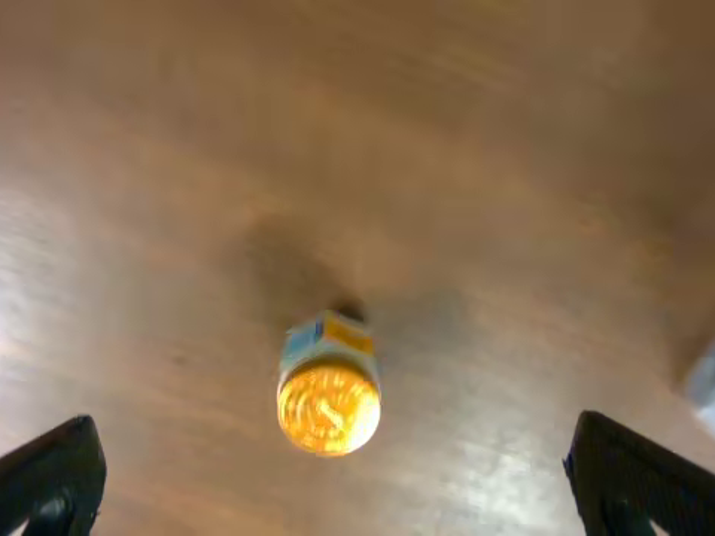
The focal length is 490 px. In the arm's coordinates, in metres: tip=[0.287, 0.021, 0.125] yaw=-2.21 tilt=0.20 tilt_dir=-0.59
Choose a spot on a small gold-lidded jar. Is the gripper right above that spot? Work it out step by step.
Small gold-lidded jar: pixel (328, 402)
Where the gripper would land: (342, 266)
Error right in the image ≈ -0.005 m
Error up in the image ≈ -0.042 m
Image right, in the arm's axes = (cos(yaw), sin(yaw)) = (cos(-2.21), sin(-2.21)) = (-0.597, -0.803)
Image up, in the arm's axes = (-sin(yaw), cos(yaw)) = (0.803, -0.597)
Move = error right · image right + error up · image up = -0.005 · (-0.597, -0.803) + (-0.042) · (0.803, -0.597) = (-0.031, 0.029) m
New position = tip + move = (0.287, 0.021) + (-0.031, 0.029) = (0.256, 0.050) m
Length of the move = √((-0.031)² + 0.029²) = 0.042 m
Lined up (within 0.02 m)? 0.042 ≥ 0.02, so no
